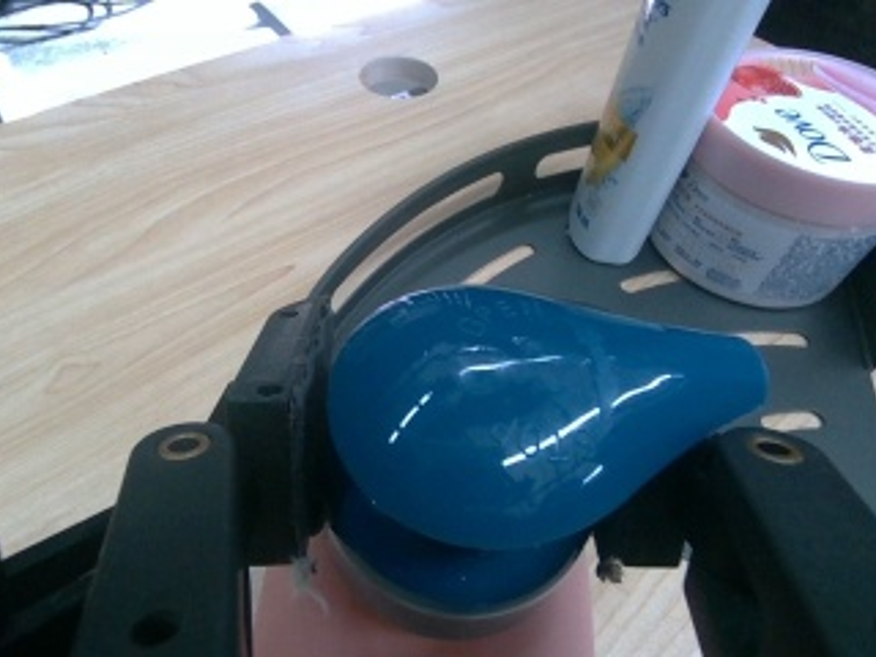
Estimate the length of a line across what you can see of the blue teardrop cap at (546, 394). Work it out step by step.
Real size ≈ 3.3 cm
Edge pixels: (514, 549), (565, 305)
Size in pixels = √((565 − 514)² + (549 − 305)²) = 249 px
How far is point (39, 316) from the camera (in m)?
0.25
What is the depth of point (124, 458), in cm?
21.5
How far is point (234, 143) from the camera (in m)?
0.33
